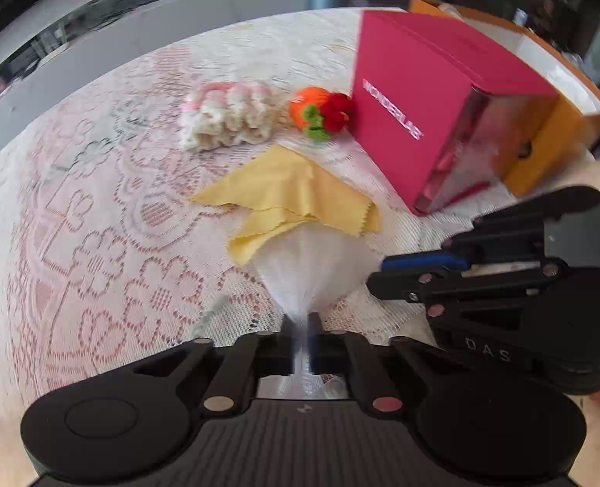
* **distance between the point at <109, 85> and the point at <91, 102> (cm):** 4
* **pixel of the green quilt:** Can't see any green quilt.
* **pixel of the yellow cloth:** <291, 195>
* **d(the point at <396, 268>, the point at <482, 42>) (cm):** 18
